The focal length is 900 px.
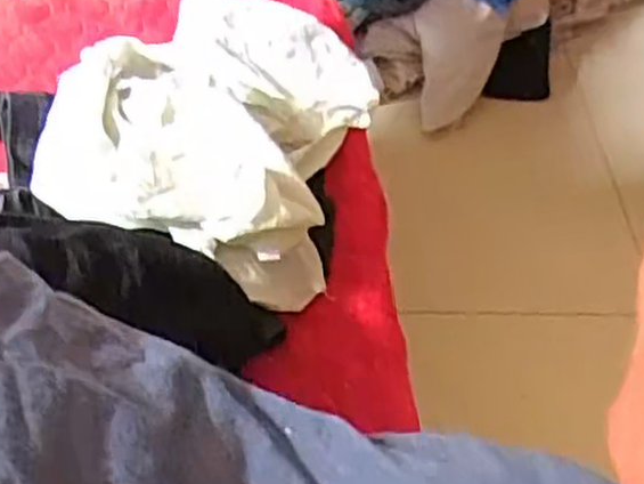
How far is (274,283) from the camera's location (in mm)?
774

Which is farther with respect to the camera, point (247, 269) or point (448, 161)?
point (448, 161)

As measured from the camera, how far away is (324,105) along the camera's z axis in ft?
3.065

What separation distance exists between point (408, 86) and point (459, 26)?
153 millimetres

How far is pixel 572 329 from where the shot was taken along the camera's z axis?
4.852ft

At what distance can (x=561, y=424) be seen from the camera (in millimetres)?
1467

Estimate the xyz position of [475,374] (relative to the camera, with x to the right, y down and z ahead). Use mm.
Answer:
(238, 207, 1453)

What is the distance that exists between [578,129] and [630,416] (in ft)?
4.808

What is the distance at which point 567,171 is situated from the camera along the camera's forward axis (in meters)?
1.685

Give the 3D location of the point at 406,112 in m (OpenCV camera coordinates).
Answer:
(0.147, -0.231, 1.620)

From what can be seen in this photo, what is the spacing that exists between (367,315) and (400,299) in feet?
1.887

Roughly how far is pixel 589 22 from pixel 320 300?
117.1 centimetres

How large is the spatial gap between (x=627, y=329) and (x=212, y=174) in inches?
38.19

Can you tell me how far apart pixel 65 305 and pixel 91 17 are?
0.583 meters

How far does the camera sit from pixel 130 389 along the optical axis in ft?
1.495

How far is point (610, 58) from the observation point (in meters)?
1.819

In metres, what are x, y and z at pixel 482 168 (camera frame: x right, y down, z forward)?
(0.281, -0.131, 1.627)

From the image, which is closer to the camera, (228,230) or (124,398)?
(124,398)

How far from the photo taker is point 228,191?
0.748 m

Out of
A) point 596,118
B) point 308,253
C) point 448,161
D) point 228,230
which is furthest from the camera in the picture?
point 596,118

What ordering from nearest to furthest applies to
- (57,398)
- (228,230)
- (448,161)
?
(57,398), (228,230), (448,161)

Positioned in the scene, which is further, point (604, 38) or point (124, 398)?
point (604, 38)

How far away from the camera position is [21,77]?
93.6cm
